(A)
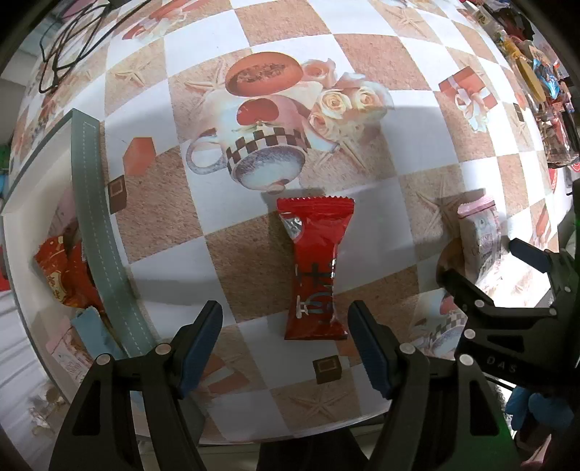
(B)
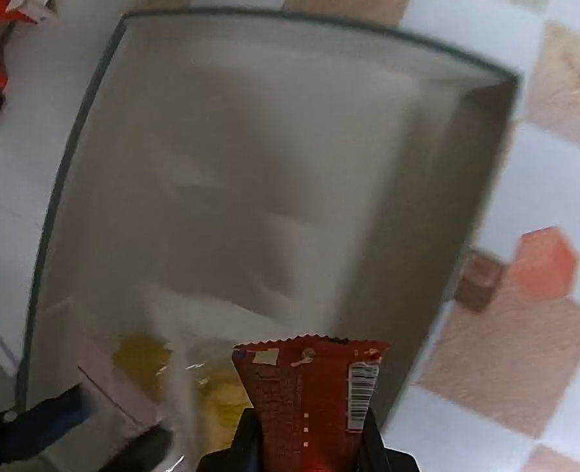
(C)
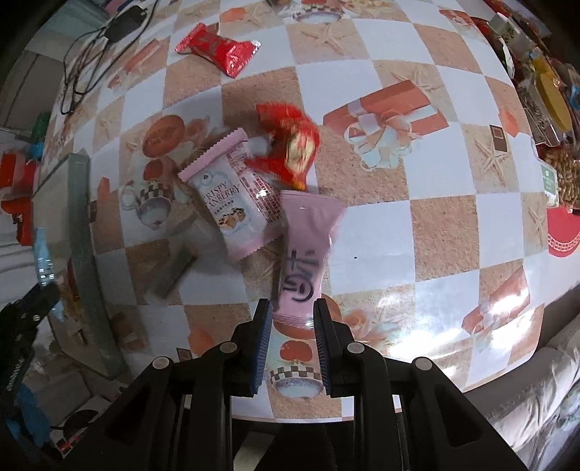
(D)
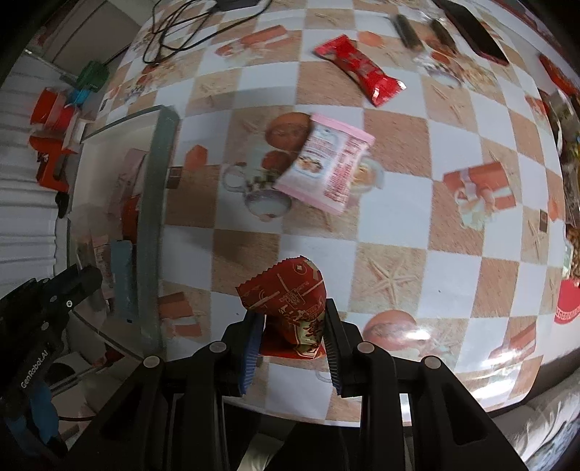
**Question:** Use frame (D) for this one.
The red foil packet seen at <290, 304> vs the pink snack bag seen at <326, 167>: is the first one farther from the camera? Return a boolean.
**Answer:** false

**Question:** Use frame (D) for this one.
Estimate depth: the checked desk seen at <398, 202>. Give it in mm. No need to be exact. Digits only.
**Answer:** 176

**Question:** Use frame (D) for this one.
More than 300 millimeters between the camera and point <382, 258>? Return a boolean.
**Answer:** false

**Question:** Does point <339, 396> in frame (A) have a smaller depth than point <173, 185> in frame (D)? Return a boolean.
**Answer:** true

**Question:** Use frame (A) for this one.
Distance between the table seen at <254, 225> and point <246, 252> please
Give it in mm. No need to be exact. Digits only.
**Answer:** 18

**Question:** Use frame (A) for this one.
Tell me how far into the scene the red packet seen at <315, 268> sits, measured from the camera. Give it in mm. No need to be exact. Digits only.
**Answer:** 118

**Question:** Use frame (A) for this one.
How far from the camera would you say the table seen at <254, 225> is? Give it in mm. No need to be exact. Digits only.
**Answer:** 135

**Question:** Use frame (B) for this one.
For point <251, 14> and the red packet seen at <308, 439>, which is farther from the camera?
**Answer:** point <251, 14>

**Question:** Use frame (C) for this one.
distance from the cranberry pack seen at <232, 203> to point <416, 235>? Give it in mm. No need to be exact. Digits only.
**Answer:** 128

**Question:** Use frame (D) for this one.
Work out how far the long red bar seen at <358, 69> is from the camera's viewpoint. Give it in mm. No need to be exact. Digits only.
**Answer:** 155

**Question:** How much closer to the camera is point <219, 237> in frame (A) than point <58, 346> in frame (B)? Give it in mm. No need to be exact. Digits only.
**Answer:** 95

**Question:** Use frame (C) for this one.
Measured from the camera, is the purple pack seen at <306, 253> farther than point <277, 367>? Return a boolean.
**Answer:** false

